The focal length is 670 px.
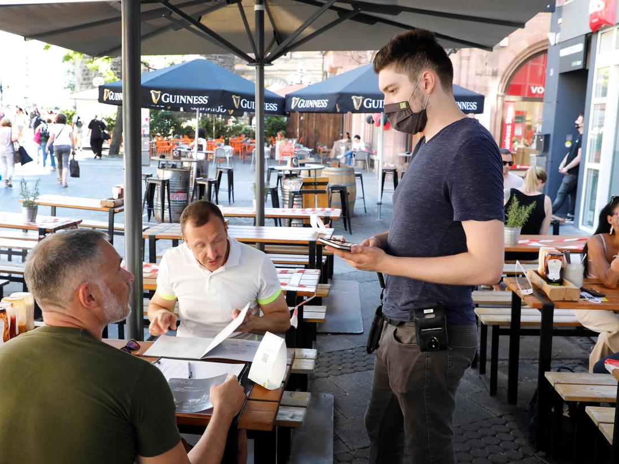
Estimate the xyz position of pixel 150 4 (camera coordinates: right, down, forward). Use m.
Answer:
(-1.36, -1.95, 5.65)

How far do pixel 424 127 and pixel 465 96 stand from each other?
8.10 m

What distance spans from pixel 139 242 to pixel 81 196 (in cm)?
1116

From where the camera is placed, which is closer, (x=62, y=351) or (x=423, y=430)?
(x=62, y=351)

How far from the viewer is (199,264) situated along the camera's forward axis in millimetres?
3303

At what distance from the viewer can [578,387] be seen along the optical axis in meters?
3.41

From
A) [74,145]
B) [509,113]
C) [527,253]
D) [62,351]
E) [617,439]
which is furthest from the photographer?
[509,113]

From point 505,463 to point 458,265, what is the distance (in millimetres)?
2031

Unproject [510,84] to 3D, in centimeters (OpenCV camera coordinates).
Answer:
(731, -538, 2473)

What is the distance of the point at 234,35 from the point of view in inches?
277

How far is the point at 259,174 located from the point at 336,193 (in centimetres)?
553

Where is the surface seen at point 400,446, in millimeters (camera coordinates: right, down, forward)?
(350, 830, 2607)

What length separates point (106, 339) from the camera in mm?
2888

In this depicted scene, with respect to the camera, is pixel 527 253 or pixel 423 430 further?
pixel 527 253

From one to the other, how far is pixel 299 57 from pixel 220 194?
32278mm

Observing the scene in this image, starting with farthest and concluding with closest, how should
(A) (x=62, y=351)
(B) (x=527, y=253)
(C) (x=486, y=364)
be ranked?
(B) (x=527, y=253), (C) (x=486, y=364), (A) (x=62, y=351)

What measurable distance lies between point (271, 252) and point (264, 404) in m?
4.81

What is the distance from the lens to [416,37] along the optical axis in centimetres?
214

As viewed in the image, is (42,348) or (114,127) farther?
(114,127)

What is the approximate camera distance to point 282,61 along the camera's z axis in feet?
153

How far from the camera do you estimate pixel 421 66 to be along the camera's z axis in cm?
215

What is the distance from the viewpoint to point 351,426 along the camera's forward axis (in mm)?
4006

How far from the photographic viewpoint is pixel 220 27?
676 cm
